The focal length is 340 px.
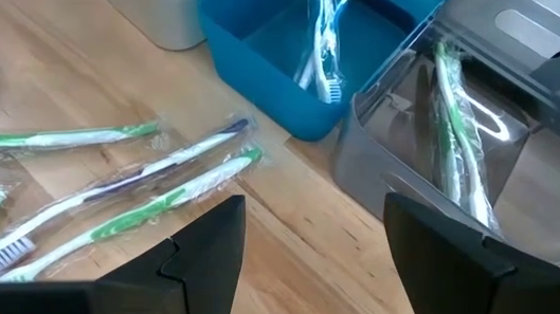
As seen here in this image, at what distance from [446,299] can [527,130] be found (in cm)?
29.3

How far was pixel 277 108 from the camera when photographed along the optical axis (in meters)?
0.245

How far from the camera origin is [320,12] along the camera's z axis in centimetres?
25.9

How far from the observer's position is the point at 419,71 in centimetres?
31.2

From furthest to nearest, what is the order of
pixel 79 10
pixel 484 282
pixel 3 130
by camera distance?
pixel 79 10, pixel 3 130, pixel 484 282

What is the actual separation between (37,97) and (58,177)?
0.069 m

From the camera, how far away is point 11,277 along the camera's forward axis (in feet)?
0.635

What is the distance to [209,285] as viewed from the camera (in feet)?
0.233

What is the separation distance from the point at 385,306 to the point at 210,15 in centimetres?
23.2

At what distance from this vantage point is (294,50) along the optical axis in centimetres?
30.2

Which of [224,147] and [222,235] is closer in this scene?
[222,235]

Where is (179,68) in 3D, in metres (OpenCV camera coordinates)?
(-0.082, -0.073, 0.280)

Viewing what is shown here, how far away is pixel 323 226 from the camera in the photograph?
0.237 meters

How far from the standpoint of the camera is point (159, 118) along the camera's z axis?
0.846ft

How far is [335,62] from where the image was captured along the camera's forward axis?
261 millimetres

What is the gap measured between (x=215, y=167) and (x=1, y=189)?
135 millimetres

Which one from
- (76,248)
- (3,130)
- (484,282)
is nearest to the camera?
(484,282)

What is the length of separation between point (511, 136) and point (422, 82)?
89 mm

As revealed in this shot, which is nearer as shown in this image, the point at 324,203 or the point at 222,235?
the point at 222,235

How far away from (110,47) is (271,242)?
8.11 inches

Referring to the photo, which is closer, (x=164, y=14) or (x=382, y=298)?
(x=382, y=298)

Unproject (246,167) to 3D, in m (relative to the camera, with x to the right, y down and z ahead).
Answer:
(-0.024, 0.007, 0.249)

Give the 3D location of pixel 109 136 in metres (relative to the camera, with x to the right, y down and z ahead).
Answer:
(-0.119, -0.014, 0.239)
